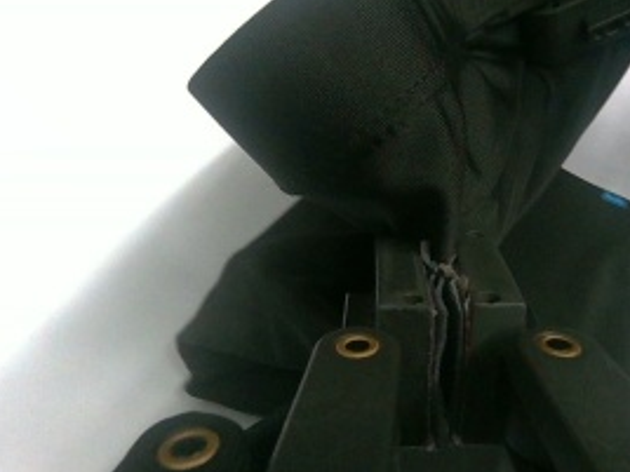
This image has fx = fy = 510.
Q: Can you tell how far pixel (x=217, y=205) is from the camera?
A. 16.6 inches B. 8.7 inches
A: B. 8.7 inches
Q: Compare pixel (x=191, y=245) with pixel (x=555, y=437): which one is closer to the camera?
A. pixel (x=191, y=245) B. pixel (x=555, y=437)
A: B. pixel (x=555, y=437)
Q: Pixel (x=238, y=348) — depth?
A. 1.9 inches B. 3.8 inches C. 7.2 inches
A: C. 7.2 inches
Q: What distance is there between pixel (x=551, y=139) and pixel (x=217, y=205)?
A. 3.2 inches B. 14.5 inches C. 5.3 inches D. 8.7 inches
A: C. 5.3 inches
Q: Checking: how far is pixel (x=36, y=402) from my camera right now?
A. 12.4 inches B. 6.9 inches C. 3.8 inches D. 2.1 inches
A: B. 6.9 inches
